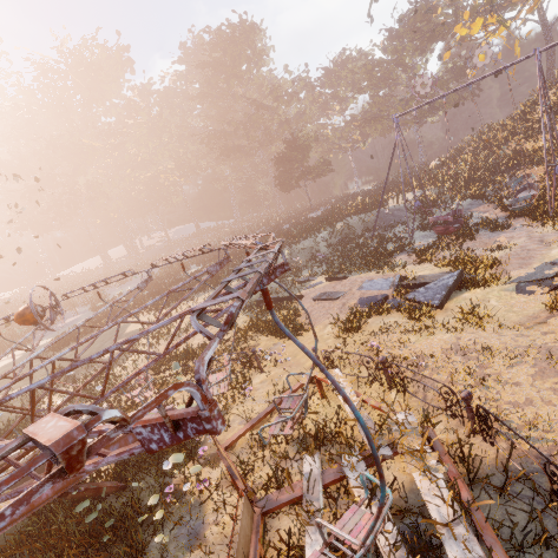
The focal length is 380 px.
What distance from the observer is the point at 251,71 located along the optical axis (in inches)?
2165

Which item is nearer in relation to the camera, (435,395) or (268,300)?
(268,300)

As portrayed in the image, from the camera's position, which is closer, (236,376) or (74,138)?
(236,376)

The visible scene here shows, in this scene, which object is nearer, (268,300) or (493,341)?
(268,300)

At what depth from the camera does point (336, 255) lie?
74.0 ft

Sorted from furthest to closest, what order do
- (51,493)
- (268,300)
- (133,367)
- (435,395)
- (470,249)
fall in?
(470,249) → (133,367) → (435,395) → (51,493) → (268,300)

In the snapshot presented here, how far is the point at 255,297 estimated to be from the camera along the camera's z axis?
19716mm

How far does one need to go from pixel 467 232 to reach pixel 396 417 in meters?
15.2

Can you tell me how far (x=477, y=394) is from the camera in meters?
6.63

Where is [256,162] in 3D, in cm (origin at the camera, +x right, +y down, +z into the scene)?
(-484, -2398, 8008)

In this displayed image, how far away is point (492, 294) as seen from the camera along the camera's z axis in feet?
36.3

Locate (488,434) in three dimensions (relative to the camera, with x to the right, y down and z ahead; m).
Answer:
(3.00, 2.25, 5.45)

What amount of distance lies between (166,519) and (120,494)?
4.74 ft

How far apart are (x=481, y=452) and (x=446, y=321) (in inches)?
209

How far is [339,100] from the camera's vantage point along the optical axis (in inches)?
2439

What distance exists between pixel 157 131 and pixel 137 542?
6713cm

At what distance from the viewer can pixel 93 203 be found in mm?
54639

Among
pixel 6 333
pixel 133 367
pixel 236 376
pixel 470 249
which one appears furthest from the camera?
pixel 6 333

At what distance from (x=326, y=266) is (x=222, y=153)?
36762mm

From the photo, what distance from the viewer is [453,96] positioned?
4898 centimetres

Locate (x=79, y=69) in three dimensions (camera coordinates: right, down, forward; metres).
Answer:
(-29.92, -31.21, 57.14)

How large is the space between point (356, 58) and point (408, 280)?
57368 millimetres

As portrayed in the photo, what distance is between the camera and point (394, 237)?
70.9 ft
